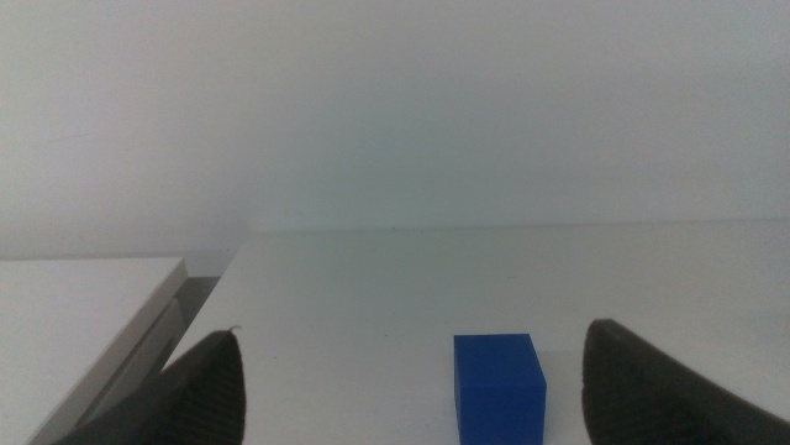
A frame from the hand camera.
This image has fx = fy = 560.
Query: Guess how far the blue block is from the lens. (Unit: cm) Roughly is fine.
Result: approximately 32 centimetres
